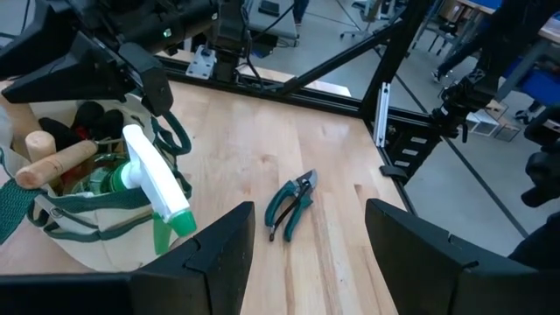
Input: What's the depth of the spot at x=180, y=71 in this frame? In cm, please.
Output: approximately 63.5cm
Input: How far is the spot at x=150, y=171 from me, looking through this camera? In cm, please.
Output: approximately 18.6cm
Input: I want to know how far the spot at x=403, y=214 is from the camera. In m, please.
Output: approximately 0.089m
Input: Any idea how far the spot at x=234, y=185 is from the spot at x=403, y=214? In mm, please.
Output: approximately 362mm
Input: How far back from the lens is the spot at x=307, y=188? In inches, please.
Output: approximately 17.6in
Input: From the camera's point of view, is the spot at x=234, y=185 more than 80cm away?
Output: no
